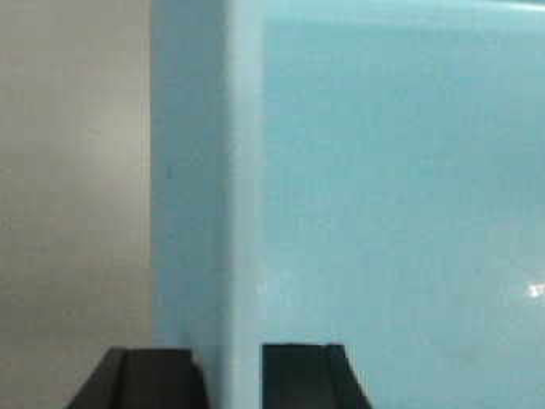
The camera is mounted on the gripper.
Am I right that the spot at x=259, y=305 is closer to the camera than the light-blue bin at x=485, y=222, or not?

yes

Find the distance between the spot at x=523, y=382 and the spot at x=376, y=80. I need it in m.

~0.085 m

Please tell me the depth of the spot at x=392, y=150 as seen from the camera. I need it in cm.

20.5 cm from the camera.

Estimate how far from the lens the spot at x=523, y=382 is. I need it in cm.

I'd say 18.1 cm.

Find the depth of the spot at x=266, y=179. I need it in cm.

20.4 cm.

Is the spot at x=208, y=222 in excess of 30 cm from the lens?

no

